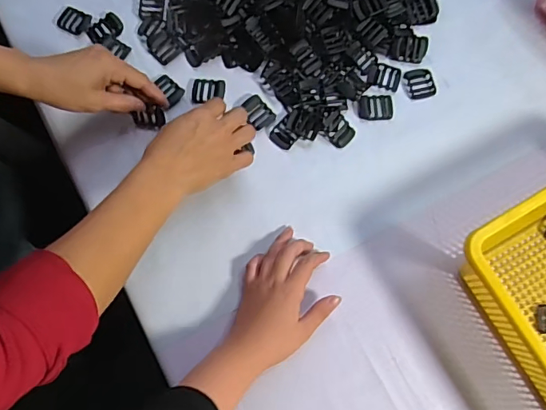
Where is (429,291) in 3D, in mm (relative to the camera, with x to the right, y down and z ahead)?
(162, 90, 481)

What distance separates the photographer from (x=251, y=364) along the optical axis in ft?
1.341

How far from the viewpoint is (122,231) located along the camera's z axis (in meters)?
0.361

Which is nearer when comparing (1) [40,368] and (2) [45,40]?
(1) [40,368]

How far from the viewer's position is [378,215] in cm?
50.5

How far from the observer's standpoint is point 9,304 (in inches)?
11.26

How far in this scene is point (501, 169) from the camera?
1.702 feet

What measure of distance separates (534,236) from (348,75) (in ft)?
0.875

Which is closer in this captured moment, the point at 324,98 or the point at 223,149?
the point at 223,149

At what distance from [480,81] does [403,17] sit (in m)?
0.116

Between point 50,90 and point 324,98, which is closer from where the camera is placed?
point 50,90

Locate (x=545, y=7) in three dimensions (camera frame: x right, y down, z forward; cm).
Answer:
(31.1, -22.5, 53.9)

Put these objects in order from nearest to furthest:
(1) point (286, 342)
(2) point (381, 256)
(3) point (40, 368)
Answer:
(3) point (40, 368) → (1) point (286, 342) → (2) point (381, 256)

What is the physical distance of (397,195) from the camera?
1.676 ft

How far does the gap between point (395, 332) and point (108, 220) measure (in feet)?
0.984

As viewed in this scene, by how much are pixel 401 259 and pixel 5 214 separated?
48.7 cm

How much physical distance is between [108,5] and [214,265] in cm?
33.8

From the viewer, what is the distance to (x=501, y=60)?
546 mm

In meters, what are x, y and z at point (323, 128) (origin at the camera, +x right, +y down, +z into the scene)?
(0.057, -0.085, 0.523)

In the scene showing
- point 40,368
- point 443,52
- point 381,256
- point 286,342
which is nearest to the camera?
point 40,368

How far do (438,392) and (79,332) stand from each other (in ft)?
1.115

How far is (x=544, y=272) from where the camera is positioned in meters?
0.482

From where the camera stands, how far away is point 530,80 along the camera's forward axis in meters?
0.534
